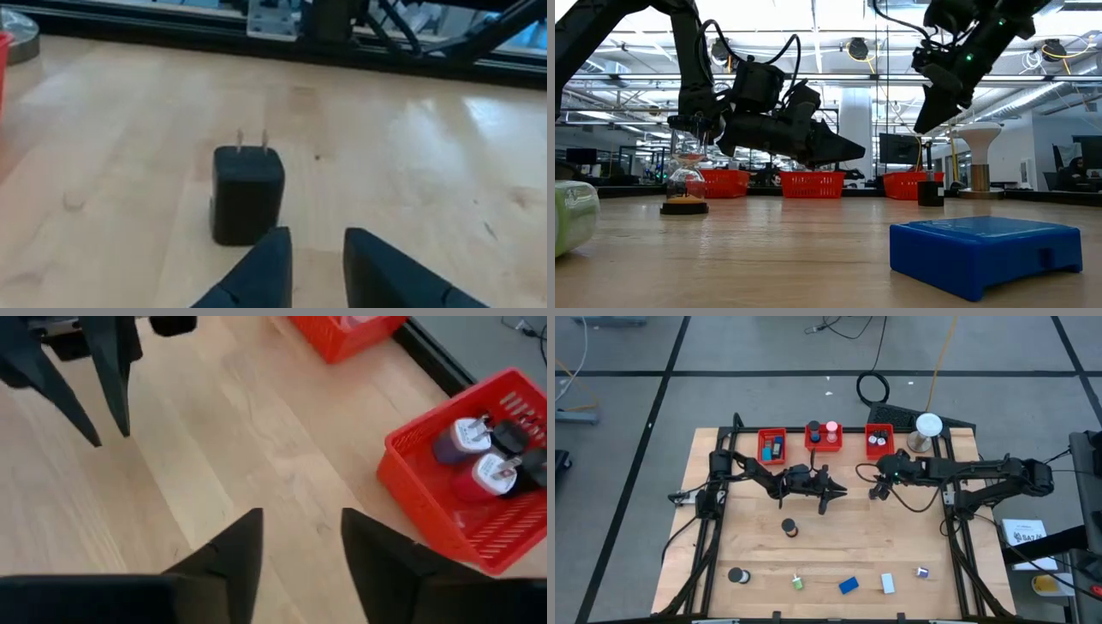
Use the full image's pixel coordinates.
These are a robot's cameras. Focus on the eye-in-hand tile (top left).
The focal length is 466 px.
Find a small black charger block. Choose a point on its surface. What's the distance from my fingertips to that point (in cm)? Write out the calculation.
Where the fingertips would meet: pixel (315, 243), depth ≈ 11.0 cm
Small black charger block: pixel (248, 192), depth ≈ 20.5 cm
Ahead = object depth - fingertip depth = 20.5 - 11.0 = 9.5 cm
Right of the fingertips ≈ -2.1 cm
Down from the fingertips ≈ -0.6 cm
Distance = √(ahead² + right² + down²) = √(9.5² + (-2.1)² + (-0.6)²) = 9.7 cm
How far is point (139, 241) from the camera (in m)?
0.218
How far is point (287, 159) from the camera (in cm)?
30.0
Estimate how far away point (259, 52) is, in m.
0.466
